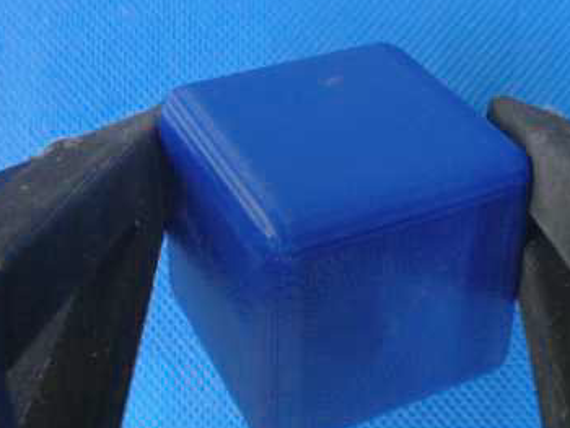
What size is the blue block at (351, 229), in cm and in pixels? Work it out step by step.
True span: about 4.8 cm
Endpoints: (314, 58), (390, 409)
Span in the image = sqrt((390 - 314)^2 + (409 - 58)^2) = 359 px
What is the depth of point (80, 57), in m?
0.22
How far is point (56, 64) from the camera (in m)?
0.22
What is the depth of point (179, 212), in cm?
13.8
